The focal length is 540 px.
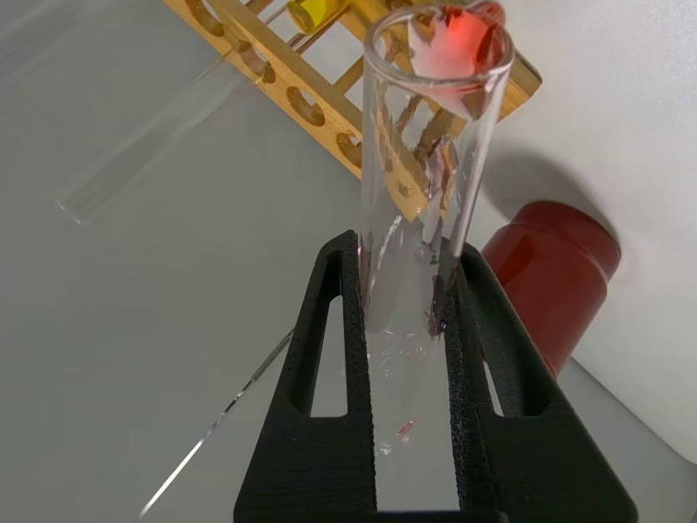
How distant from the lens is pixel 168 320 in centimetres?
41.9

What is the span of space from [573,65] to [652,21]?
4.1 cm

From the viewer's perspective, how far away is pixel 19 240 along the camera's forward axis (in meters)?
0.399

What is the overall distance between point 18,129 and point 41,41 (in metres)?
0.071

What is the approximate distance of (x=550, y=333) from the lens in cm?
29.1

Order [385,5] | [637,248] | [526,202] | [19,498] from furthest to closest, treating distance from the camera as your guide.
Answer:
[19,498]
[526,202]
[637,248]
[385,5]

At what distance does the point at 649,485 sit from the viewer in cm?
50.3

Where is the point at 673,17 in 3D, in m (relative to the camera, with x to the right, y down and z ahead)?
(0.119, -0.089, 0.194)

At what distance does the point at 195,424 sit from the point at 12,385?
0.134 metres

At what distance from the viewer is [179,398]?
416mm

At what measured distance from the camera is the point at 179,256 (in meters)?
0.425

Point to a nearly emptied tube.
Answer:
[423, 183]

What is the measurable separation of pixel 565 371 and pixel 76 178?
0.452 meters

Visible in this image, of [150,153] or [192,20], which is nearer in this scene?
[192,20]

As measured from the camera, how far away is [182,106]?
436 mm

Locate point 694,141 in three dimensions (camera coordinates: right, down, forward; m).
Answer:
(0.149, -0.051, 0.228)

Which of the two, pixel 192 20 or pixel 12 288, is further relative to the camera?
pixel 12 288

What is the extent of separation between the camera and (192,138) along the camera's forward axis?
436mm
